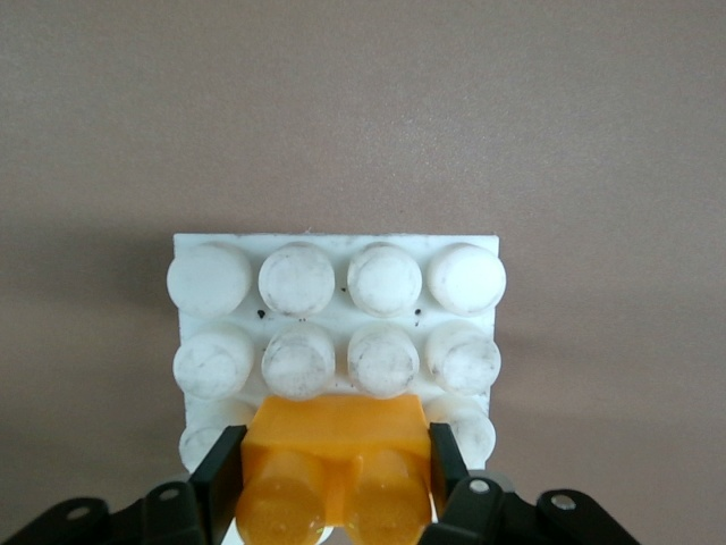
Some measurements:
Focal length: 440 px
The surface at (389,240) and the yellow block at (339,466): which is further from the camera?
the surface at (389,240)
